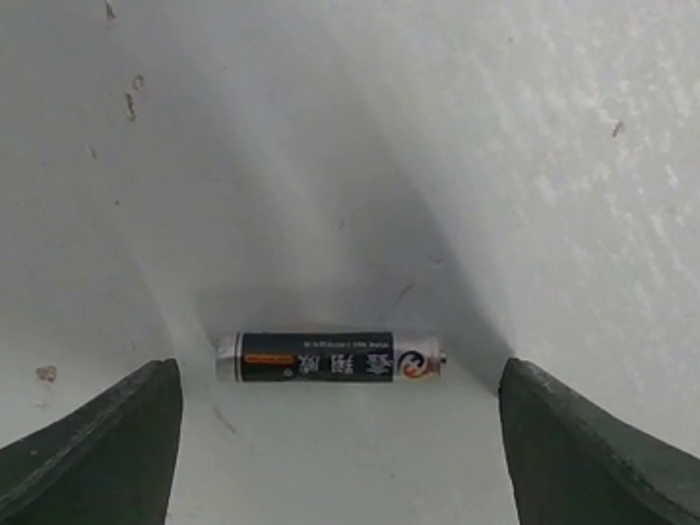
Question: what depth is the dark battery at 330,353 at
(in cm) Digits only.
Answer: 14.3

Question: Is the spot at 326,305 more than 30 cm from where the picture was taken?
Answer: no

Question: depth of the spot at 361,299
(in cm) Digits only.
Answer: 14.7

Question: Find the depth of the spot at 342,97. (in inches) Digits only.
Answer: 5.4

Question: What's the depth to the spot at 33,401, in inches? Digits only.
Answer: 6.0

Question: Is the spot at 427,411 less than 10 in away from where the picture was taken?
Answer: yes

